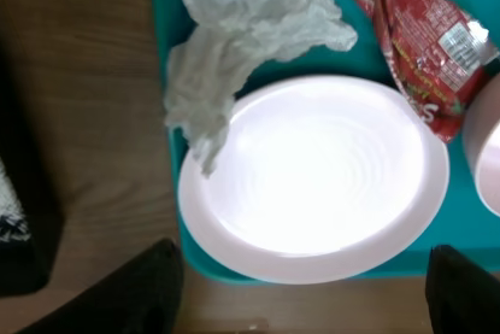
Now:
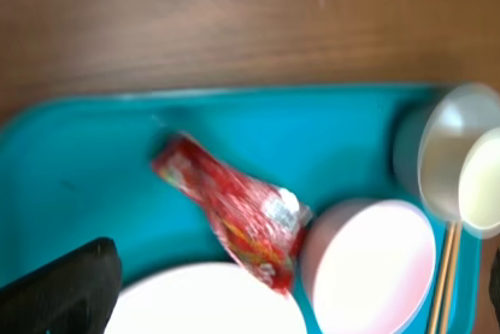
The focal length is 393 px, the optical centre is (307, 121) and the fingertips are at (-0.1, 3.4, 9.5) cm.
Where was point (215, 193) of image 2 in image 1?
[393, 8]
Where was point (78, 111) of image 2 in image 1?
out of view
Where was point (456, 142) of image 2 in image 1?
out of view
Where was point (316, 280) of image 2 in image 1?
[488, 140]
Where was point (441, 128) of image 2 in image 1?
out of view
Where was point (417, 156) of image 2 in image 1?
out of view
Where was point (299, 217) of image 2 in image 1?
[484, 60]
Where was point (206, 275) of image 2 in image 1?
[355, 94]
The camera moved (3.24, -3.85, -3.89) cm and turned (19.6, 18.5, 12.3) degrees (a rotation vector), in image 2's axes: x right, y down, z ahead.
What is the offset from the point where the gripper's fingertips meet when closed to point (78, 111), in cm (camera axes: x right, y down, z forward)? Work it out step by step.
Same point in image 1: out of view, so can't triangulate
Estimated depth: about 22.8 cm
Right of the camera = (x - centre x) * depth / focal length = (78 - 307) * 22.8 / 393 = -13.3 cm
Down from the camera = (y - centre y) * depth / focal length = (111 - 121) * 22.8 / 393 = -0.6 cm
Offset = (right, down, depth) - fingertips = (-13.3, -0.6, 22.8) - (-0.1, 3.4, 9.5) = (-13.2, -4.0, 13.3) cm
Is that point where the fingertips would close? no
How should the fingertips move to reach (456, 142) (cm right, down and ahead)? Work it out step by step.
Same point in image 1: out of view, so can't triangulate
Estimated depth: about 30.6 cm
Right of the camera = (x - centre x) * depth / focal length = (456 - 307) * 30.6 / 393 = 11.6 cm
Down from the camera = (y - centre y) * depth / focal length = (142 - 121) * 30.6 / 393 = 1.6 cm
Offset = (right, down, depth) - fingertips = (11.6, 1.6, 30.6) - (-0.1, 3.4, 9.5) = (11.7, -1.8, 21.1) cm
Is that point where the fingertips would close? no
